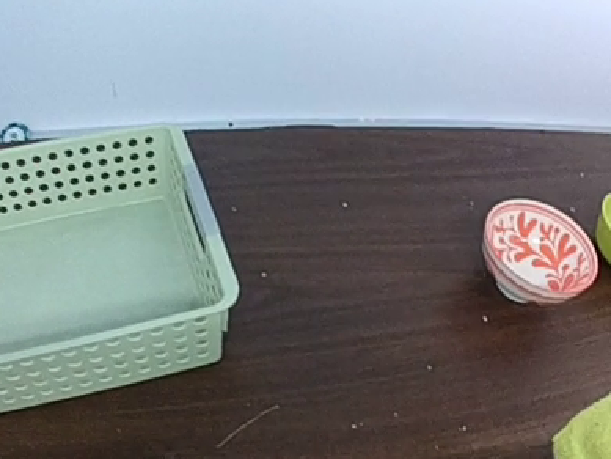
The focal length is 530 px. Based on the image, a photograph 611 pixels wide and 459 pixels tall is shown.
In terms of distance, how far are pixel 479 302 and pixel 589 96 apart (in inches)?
18.30

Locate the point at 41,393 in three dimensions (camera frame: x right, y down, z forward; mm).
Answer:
(-188, 115, 332)

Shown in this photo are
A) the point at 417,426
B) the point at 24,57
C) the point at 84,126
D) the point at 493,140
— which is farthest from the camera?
the point at 493,140

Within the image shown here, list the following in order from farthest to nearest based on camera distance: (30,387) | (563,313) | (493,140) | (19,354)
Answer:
1. (493,140)
2. (563,313)
3. (30,387)
4. (19,354)

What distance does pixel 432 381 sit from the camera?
401 mm

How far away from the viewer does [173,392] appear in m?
0.371

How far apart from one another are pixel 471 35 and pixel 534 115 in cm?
18.8

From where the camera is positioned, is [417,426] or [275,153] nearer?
[417,426]

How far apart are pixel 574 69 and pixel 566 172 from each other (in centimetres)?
17.0

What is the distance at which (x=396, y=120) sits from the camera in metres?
0.682

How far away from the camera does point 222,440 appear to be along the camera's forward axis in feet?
1.148

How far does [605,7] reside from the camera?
0.606 m

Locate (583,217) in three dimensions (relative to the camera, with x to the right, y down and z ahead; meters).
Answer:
(0.329, -0.014, 0.568)

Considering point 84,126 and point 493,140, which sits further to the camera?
point 493,140

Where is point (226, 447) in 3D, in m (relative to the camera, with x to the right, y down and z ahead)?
(-0.057, 0.152, 0.347)

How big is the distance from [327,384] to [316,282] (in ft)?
0.325

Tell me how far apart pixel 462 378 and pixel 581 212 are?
299mm

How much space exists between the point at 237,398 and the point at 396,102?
0.440 meters

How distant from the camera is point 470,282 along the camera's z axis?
47.9 centimetres

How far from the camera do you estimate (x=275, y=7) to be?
0.545m

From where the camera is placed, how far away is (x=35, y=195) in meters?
0.446

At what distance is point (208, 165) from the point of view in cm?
55.1

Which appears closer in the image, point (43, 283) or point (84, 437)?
point (84, 437)
